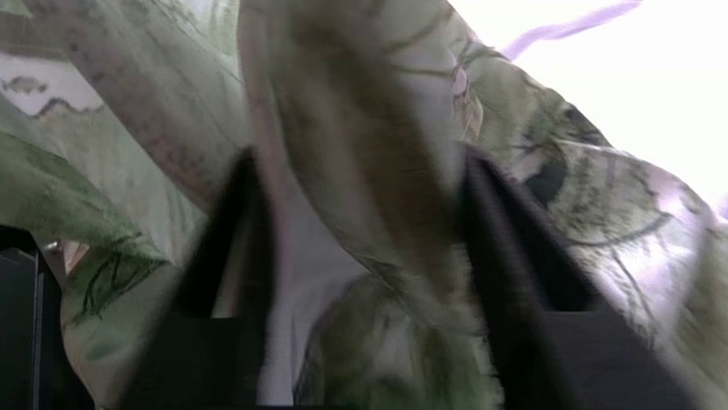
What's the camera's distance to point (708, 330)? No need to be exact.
About 21 centimeters from the camera.
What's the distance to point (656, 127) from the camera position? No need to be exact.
Point (656, 127) sits about 24 centimeters away.
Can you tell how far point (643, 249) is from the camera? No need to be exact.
I'd say 22 centimeters.
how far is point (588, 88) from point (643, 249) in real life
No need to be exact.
Around 9 centimeters.
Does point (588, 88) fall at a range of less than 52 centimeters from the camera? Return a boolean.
True
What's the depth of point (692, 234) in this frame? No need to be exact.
Close to 22 centimeters.
